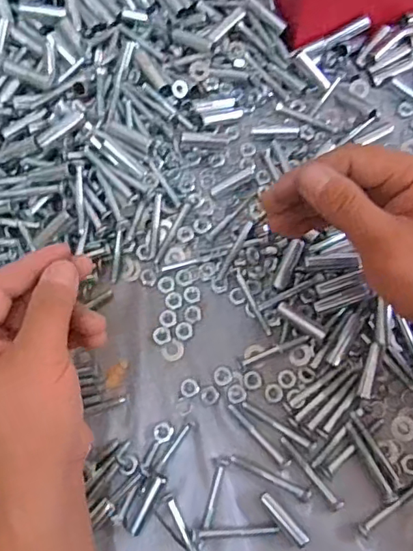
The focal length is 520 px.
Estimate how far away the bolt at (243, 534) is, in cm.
33.3
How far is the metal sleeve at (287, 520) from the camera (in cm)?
33.5
